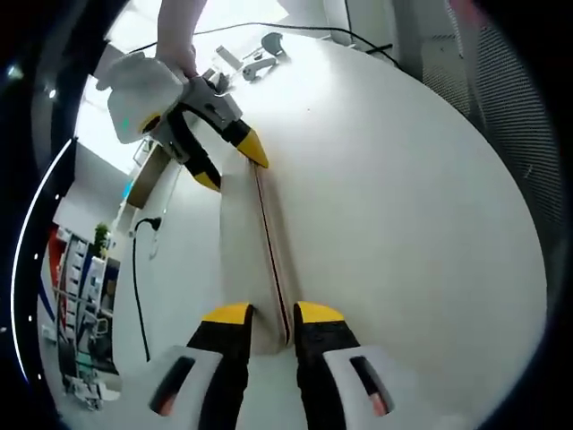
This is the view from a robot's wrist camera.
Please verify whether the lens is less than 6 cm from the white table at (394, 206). nope
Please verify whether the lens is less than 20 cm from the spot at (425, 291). yep
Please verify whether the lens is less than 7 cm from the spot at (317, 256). nope
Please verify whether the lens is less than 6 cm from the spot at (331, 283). nope
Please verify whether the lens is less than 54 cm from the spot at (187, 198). yep
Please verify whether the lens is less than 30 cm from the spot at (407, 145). yep
